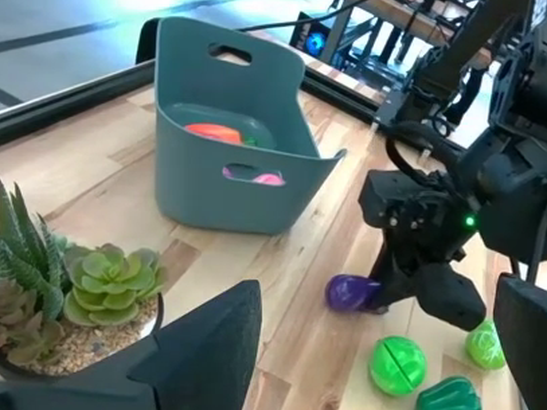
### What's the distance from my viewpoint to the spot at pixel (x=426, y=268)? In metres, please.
0.345 m

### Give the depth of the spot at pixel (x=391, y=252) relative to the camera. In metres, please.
0.397 m

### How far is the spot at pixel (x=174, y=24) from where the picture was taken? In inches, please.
21.8 in

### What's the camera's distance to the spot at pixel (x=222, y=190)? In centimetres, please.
41.9 cm

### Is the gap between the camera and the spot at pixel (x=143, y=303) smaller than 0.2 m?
Nope

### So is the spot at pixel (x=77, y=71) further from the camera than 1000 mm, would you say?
Yep

